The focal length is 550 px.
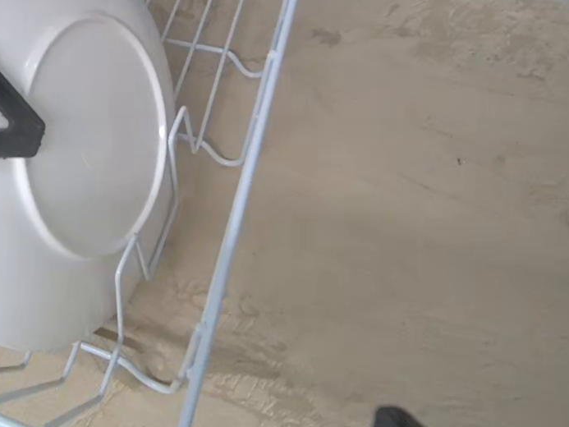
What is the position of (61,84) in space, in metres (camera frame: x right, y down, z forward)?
(-0.097, -0.053, 0.229)

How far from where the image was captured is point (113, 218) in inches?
10.82

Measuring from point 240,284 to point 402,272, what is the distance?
0.094 meters

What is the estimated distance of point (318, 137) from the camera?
0.417 m

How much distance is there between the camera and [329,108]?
1.411 ft

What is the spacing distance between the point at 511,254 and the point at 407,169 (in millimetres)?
71

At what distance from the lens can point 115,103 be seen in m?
0.263

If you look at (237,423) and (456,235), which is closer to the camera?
(237,423)

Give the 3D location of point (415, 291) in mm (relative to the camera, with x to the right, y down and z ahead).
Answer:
(68, 39, 372)

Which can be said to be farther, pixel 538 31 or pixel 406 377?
pixel 538 31

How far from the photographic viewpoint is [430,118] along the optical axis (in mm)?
434

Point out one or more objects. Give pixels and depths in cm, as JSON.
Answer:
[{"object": "round white plate", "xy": [60, 201], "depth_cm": 23.7}]

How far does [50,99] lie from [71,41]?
0.028 m

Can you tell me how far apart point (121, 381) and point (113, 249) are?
0.086 m

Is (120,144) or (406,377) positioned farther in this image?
(406,377)

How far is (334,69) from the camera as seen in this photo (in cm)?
44.9

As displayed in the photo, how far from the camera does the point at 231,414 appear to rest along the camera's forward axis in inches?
12.79

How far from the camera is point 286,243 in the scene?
376mm
